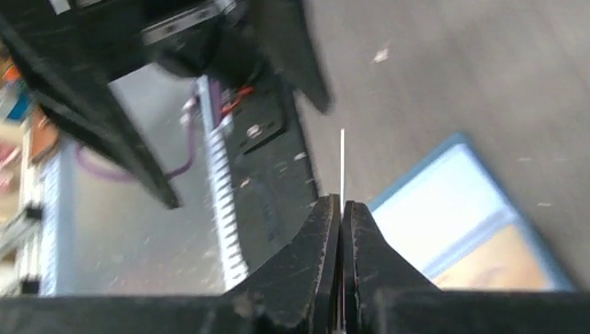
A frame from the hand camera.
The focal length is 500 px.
[request] What is the depth value of the point at (138, 292)? (in inches) No need to be exact.
[reply] 23 inches
[request] What is the depth value of the point at (425, 28)? (in inches) No need to be exact.
[reply] 16 inches
[request] What is the depth value of the point at (323, 167)? (in inches) No need to be exact.
[reply] 18 inches
[request] What is the depth value of the point at (489, 268)? (in inches) No need to be exact.
[reply] 12 inches
